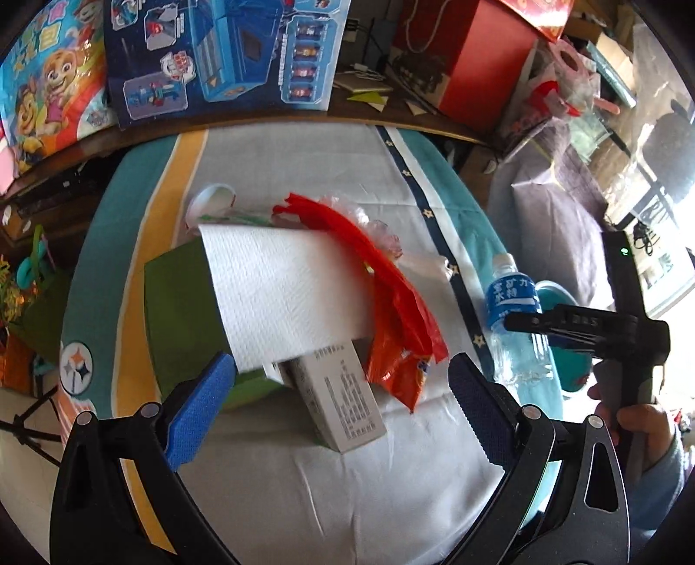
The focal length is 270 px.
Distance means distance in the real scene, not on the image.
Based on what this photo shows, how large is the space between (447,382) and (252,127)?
469 mm

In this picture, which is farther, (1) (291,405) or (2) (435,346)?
(1) (291,405)

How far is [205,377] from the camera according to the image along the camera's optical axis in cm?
8.4

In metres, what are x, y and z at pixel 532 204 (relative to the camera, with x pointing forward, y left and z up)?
(0.490, -0.453, 0.181)

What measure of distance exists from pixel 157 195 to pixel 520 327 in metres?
0.468

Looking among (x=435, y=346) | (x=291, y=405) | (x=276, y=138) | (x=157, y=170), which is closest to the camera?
(x=435, y=346)

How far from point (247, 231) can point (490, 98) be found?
0.687m

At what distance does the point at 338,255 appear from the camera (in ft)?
0.651

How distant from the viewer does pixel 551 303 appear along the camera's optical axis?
44.2 centimetres

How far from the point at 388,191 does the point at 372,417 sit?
301 millimetres

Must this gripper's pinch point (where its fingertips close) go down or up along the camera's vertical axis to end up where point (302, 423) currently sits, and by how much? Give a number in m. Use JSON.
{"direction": "down", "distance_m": 0.081}

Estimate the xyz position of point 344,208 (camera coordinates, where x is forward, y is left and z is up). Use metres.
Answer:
(0.254, -0.004, 0.071)

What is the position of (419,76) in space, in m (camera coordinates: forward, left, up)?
(0.521, -0.209, 0.536)

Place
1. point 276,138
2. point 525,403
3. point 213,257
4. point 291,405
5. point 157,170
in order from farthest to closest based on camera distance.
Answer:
1. point 276,138
2. point 157,170
3. point 525,403
4. point 291,405
5. point 213,257

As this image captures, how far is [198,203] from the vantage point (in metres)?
0.267

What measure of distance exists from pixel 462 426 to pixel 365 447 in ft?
0.329

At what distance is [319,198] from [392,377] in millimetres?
232

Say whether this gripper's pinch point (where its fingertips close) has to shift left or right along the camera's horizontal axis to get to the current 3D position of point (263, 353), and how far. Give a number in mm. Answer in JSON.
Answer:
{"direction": "left", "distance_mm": 36}

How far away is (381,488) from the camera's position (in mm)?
175

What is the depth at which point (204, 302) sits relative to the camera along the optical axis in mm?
128

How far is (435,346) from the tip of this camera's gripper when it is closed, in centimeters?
7.1

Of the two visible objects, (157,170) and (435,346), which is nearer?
(435,346)

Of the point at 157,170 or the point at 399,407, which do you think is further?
the point at 157,170

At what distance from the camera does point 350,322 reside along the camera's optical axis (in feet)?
0.561

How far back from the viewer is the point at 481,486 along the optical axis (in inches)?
7.02

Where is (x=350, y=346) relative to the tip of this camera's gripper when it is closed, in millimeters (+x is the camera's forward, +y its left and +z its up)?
(33, -7, -5)

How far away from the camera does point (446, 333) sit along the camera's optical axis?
10.31 inches
